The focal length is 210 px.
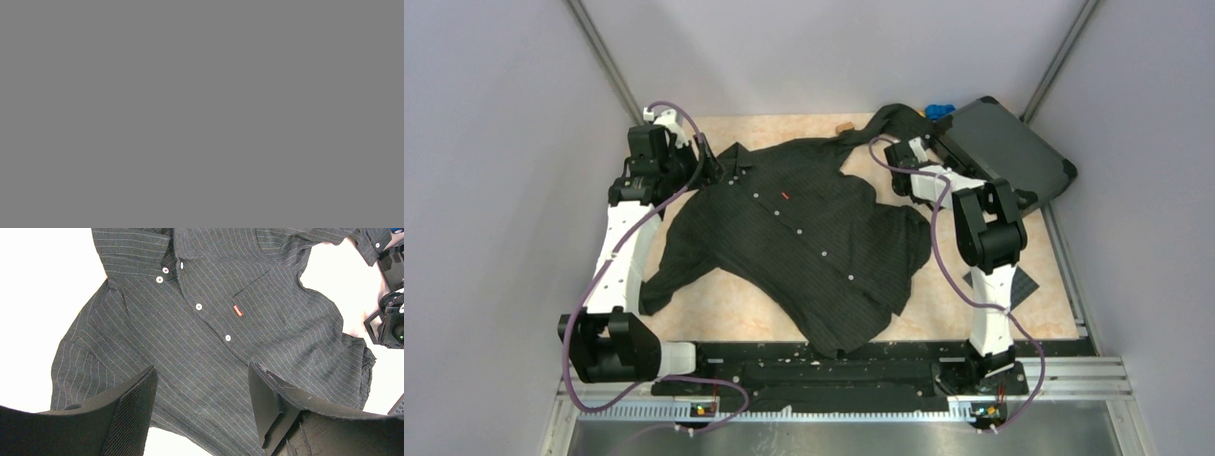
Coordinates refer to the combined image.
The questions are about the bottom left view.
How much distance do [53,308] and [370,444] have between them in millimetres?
390

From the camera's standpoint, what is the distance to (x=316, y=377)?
1.525 ft

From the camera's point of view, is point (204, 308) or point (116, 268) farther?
point (204, 308)

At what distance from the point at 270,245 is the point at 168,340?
29.2cm

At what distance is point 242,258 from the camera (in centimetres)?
40.6

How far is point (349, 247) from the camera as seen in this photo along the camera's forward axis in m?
0.516

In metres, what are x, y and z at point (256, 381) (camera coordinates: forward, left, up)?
(0.120, -0.030, -0.023)

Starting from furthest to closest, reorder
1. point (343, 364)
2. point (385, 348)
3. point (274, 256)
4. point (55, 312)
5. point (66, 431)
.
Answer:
1. point (385, 348)
2. point (343, 364)
3. point (274, 256)
4. point (55, 312)
5. point (66, 431)

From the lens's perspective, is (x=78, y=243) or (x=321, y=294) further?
(x=321, y=294)

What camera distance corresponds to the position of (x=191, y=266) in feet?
1.200

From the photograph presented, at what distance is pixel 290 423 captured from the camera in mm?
76

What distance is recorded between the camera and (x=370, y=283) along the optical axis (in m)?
0.536

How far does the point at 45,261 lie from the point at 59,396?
20.9 centimetres

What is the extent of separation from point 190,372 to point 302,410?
0.315m

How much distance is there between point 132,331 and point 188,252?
16.4 centimetres

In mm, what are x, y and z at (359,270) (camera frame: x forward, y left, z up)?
(526, -399, 187)

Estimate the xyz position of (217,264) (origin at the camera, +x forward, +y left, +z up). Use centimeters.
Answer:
(38.1, -2.3, 14.5)

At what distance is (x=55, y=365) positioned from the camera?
0.312 m

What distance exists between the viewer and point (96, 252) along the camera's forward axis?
0.336 metres

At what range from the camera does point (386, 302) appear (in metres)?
0.531

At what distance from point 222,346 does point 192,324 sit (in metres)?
0.074

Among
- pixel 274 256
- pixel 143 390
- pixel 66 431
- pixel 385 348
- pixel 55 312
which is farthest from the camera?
pixel 385 348

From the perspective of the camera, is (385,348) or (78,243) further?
(385,348)
